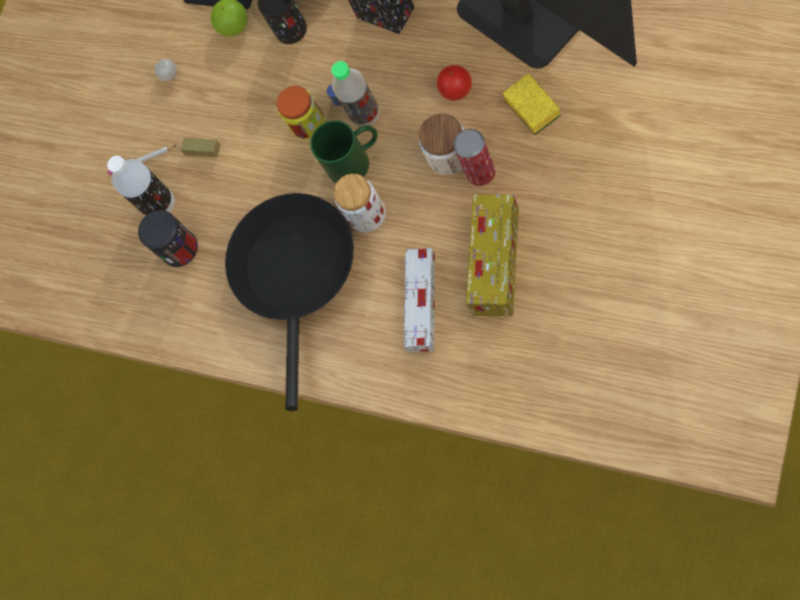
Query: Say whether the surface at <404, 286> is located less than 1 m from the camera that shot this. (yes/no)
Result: No.
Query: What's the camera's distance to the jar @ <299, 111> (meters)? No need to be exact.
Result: 2.2 m.
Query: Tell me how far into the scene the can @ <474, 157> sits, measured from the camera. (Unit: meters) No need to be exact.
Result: 2.1 m.
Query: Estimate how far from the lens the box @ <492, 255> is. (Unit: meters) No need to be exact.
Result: 2.1 m.
